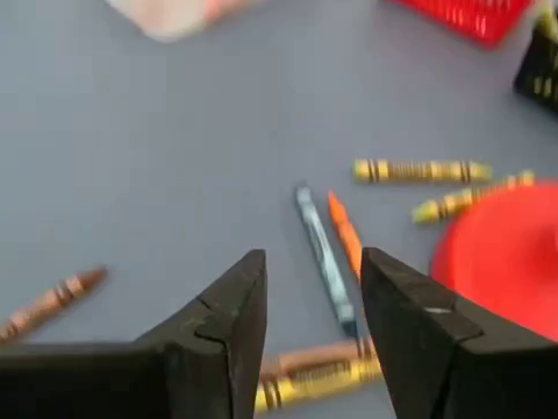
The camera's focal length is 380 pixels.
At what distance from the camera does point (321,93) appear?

0.281 meters

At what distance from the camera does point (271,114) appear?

0.265 meters

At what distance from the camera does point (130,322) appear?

0.180 meters

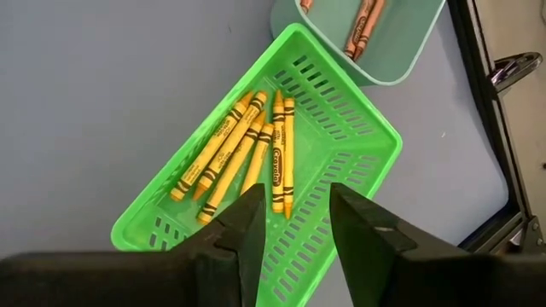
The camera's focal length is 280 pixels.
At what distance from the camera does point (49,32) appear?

0.160 meters

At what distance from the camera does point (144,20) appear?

0.179 meters

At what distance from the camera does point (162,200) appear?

0.181 meters

